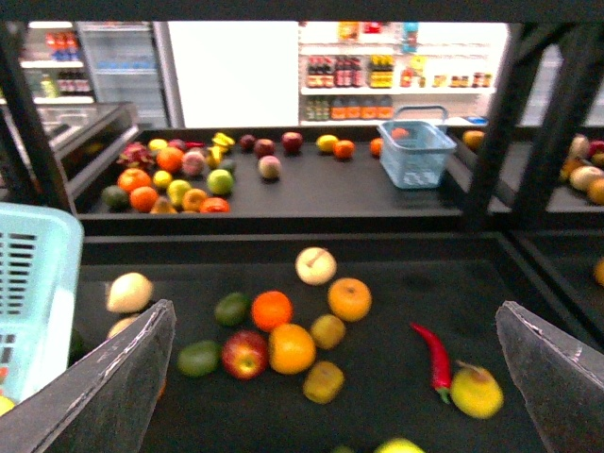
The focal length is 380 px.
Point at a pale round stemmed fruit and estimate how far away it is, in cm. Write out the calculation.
Location: (316, 266)
Opposite edges: (295, 266), (336, 266)
Apparent span = 336 − 295 = 41 px
Actual span ≈ 10.0 cm
Depth = focal length × actual span / apparent span = 380 × 10.0 / 41 = 92.7 cm
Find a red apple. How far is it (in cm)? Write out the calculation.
Location: (244, 355)
Opposite edges: (245, 330), (245, 379)
Apparent span = 379 − 330 = 49 px
Actual span ≈ 8.6 cm
Depth = focal length × actual span / apparent span = 380 × 8.6 / 49 = 66.7 cm
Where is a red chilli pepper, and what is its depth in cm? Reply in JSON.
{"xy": [438, 360], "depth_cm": 70.6}
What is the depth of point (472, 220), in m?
1.003
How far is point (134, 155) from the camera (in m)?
1.549
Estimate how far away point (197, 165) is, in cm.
148.8
